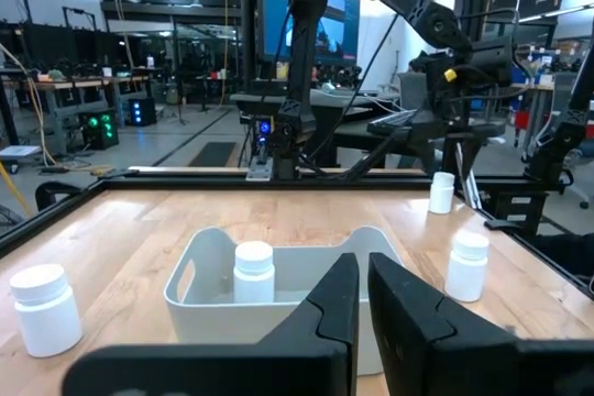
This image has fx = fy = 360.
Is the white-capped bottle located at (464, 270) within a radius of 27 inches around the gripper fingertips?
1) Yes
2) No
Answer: 1)
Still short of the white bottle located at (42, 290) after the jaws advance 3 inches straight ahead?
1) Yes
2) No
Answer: 1)
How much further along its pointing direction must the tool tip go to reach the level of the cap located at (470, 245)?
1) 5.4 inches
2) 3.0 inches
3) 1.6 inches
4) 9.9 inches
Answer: 4)
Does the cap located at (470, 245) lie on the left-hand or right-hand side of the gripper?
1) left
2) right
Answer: 2)
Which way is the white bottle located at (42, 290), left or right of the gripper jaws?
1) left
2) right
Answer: 1)
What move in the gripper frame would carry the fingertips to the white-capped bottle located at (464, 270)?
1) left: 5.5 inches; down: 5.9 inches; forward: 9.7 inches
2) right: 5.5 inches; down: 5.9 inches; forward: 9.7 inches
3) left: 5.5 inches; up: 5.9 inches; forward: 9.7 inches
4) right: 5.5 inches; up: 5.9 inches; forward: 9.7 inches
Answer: 2)
